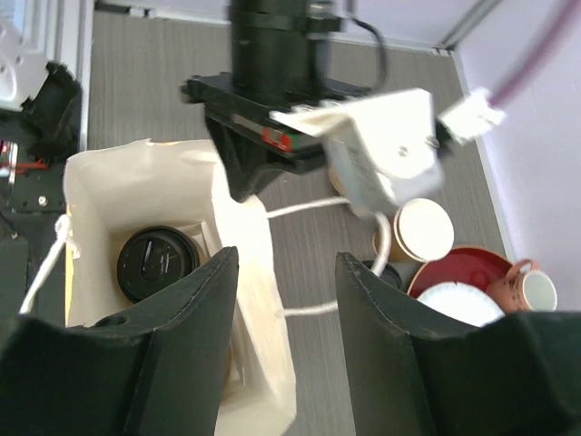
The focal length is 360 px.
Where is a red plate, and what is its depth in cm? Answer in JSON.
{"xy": [473, 265], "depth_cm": 62.6}
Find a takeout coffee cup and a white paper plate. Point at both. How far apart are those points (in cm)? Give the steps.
Takeout coffee cup: pixel (527, 290), depth ≈ 56.0 cm
White paper plate: pixel (463, 302), depth ≈ 55.8 cm
Offset across the image ≈ 10.6 cm
Depth offset = 56.0 − 55.8 = 0.2 cm
Straight-line distance = √(offset across the image² + depth offset²) = √(10.6² + 0.2²) = 10.6 cm
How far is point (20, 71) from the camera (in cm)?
33.0
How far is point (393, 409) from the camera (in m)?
0.070
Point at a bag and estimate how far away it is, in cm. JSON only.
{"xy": [133, 186], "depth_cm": 31.5}
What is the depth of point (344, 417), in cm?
49.6
